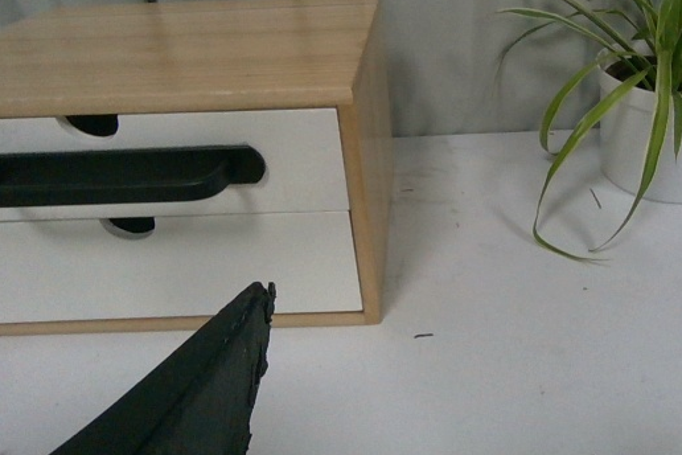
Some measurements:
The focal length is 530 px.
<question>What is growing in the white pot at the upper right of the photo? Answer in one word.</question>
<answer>Plant</answer>
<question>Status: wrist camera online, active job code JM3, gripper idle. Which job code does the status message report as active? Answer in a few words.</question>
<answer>Job code JM3</answer>
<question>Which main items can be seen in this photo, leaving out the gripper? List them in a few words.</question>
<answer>Wooden drawer unit, black handle-like bar, potted plant</answer>
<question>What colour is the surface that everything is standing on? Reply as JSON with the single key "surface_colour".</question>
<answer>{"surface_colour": "white"}</answer>
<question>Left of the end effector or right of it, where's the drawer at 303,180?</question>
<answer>left</answer>
